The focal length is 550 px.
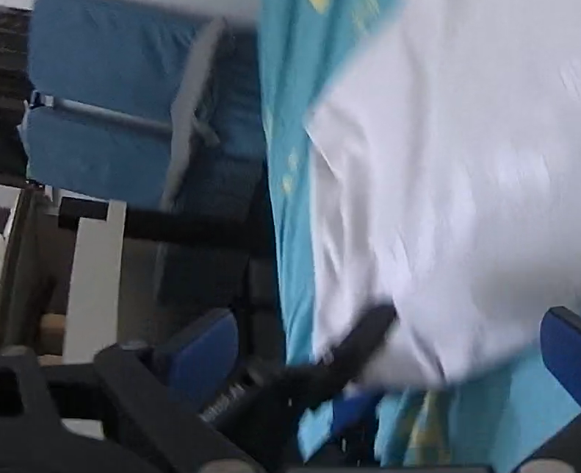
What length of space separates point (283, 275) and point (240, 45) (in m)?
0.957

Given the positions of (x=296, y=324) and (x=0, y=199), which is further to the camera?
(x=0, y=199)

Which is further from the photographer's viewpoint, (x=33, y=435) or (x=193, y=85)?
(x=193, y=85)

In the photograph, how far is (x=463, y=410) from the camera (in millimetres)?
253

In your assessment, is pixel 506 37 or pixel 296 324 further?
pixel 296 324

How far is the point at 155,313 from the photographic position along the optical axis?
5.804 feet

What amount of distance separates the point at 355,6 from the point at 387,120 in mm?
214

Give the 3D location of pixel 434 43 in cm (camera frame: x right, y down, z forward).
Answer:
(7.1, -9.7, 25.6)

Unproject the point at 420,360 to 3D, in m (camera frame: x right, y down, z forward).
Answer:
(0.054, 0.053, 0.225)

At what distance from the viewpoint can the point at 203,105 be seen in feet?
3.807

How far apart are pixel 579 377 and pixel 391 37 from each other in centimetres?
23.6

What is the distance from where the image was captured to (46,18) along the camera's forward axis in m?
1.312

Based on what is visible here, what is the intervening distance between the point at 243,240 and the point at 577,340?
3.240ft

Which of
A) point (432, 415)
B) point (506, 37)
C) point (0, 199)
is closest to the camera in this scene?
point (506, 37)

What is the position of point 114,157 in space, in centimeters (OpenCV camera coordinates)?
(-58.4, -24.4, 171.7)

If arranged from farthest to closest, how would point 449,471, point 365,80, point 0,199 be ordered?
point 0,199 > point 365,80 > point 449,471

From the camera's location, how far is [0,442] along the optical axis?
6.3cm

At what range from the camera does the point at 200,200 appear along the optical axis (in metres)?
1.321

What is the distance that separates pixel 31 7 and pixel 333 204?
1.386 m

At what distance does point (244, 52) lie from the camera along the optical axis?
4.343 feet

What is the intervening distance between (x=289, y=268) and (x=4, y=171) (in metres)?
1.923

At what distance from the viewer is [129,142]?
5.460 ft

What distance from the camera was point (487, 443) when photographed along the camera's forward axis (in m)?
0.233
